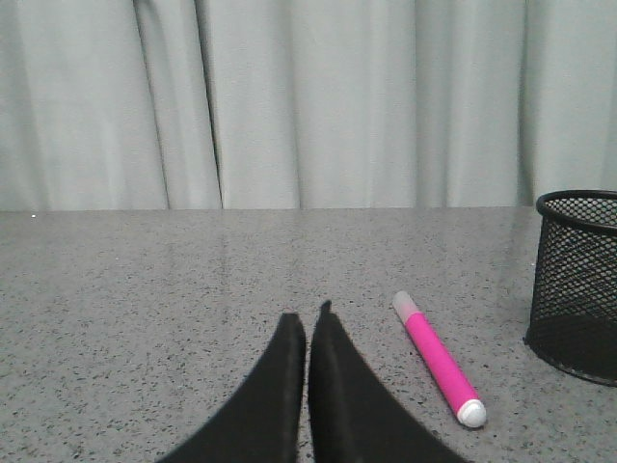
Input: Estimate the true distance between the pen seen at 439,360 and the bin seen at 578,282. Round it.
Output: Measured in 3D, the distance from the pen seen at 439,360 to the bin seen at 578,282 is 9cm.
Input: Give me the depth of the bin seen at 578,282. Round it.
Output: The bin seen at 578,282 is at a depth of 28cm.
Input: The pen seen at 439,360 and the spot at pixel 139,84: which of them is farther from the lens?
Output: Between the spot at pixel 139,84 and the pen seen at 439,360, the one that lies farther from the camera is the spot at pixel 139,84.
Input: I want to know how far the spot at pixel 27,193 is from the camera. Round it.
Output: The depth at the spot at pixel 27,193 is 65cm.
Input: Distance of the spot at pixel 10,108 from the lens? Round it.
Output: The distance from the camera to the spot at pixel 10,108 is 61cm.
